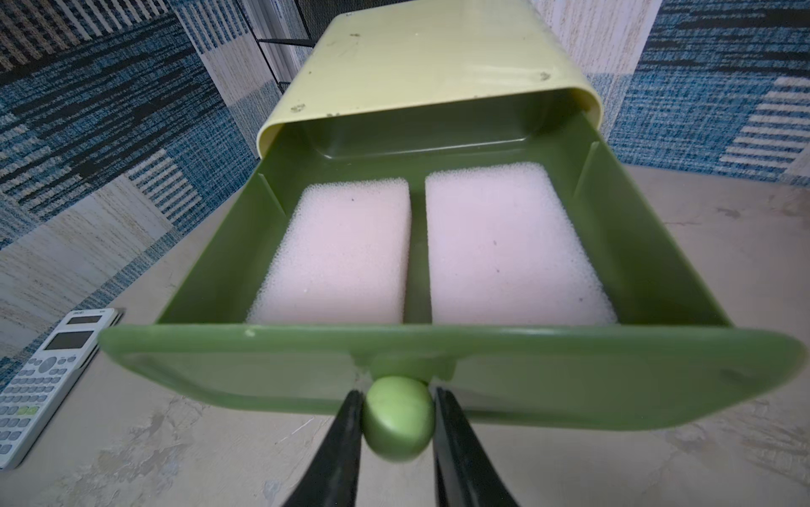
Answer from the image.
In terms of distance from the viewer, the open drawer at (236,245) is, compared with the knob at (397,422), farther.
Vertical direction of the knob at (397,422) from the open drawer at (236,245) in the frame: down
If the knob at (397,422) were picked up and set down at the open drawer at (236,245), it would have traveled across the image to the left.
